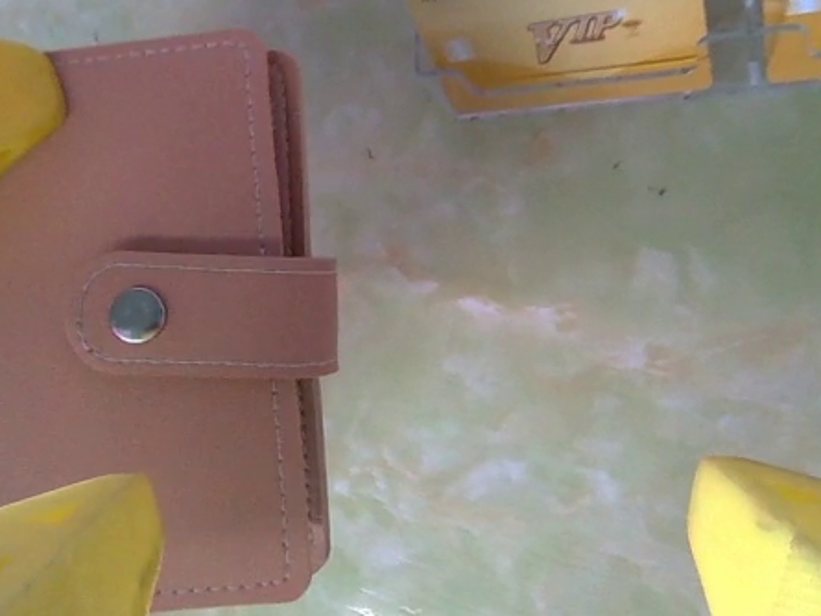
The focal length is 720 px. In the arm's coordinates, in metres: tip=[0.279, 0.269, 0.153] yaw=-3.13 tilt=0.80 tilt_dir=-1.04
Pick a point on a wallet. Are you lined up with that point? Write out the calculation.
Wallet: pixel (183, 200)
Where the gripper would land if it went straight down: (641, 435)
Error right in the picture: about -0.050 m
Error up in the picture: about 0.049 m
Picture right, in the arm's axes = (cos(yaw), sin(yaw)) = (cos(-3.13), sin(-3.13)) = (-1.000, -0.012)
Picture up, in the arm's axes = (-sin(yaw), cos(yaw)) = (0.012, -1.000)
Move = error right * picture right + error up * picture up = -0.050 * (-1.000, -0.012) + 0.049 * (0.012, -1.000) = (0.051, -0.048) m
Target = tip + move = (0.279, 0.269) + (0.051, -0.048) = (0.330, 0.221) m
Distance to move = sqrt(0.051^2 + (-0.048)^2) = 0.070 m
Lined up (within 0.02 m)? 0.070 >= 0.02, so no
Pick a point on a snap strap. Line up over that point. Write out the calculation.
Snap strap: pixel (109, 310)
Where the gripper would land if it went straight down: (641, 435)
Error right in the picture: about -0.061 m
Error up in the picture: about 0.029 m
Picture right, in the arm's axes = (cos(yaw), sin(yaw)) = (cos(-3.13), sin(-3.13)) = (-1.000, -0.012)
Picture up, in the arm's axes = (-sin(yaw), cos(yaw)) = (0.012, -1.000)
Move = error right * picture right + error up * picture up = -0.061 * (-1.000, -0.012) + 0.029 * (0.012, -1.000) = (0.061, -0.028) m
Target = tip + move = (0.279, 0.269) + (0.061, -0.028) = (0.340, 0.241) m
Distance to move = sqrt(0.061^2 + (-0.028)^2) = 0.067 m
Lined up before the move (within 0.02 m)? 0.067 >= 0.02, so no
